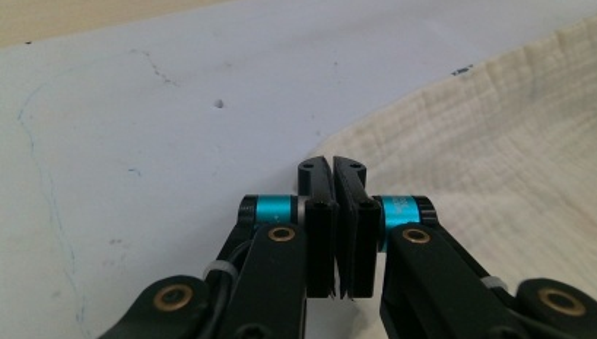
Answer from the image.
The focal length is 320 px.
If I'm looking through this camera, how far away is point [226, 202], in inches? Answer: 5.9 inches
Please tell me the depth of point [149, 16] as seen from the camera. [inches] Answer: 8.5 inches
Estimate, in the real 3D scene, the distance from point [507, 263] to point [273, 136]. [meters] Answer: 0.131 meters
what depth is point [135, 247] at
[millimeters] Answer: 134 millimeters
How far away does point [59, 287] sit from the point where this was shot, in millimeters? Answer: 123 millimeters
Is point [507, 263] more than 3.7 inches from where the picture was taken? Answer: yep
